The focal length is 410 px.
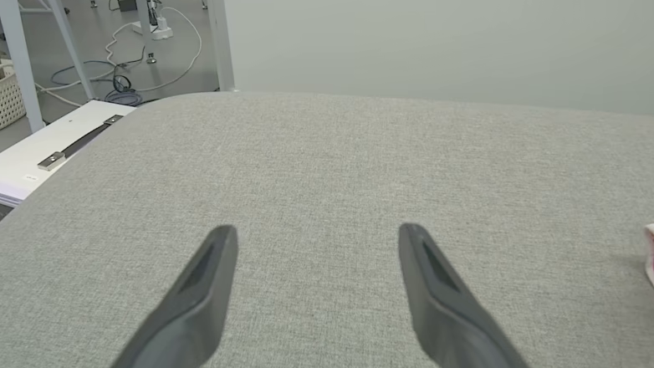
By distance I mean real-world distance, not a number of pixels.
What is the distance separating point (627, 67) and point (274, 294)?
0.66 metres

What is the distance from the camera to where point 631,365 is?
0.658ft

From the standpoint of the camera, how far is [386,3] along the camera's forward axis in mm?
631

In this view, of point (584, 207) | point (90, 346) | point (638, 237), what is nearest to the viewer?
point (90, 346)

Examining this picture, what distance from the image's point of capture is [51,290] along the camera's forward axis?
0.24 meters

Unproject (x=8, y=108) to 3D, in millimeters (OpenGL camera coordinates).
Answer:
(-942, 228, -1143)

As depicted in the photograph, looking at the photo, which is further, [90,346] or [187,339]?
[90,346]

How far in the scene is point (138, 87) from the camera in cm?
140.1

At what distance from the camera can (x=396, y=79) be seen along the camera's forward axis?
696 mm

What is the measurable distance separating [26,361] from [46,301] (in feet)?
0.13

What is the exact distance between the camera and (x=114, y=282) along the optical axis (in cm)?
24.2

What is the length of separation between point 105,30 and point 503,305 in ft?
7.16

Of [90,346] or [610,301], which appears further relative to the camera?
[610,301]

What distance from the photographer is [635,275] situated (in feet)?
0.80

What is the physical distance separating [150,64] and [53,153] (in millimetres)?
946

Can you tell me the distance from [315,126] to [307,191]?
10.7 cm

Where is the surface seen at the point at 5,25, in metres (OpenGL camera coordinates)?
(-0.741, 0.369, -0.894)

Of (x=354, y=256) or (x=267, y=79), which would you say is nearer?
(x=354, y=256)

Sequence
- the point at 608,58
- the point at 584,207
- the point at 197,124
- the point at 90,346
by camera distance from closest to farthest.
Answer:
the point at 90,346 < the point at 584,207 < the point at 197,124 < the point at 608,58

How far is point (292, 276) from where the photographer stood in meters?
0.24

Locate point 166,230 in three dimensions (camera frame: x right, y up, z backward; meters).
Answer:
(-0.113, -0.032, -0.277)

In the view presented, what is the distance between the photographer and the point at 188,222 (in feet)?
0.93

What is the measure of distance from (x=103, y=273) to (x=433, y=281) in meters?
0.23
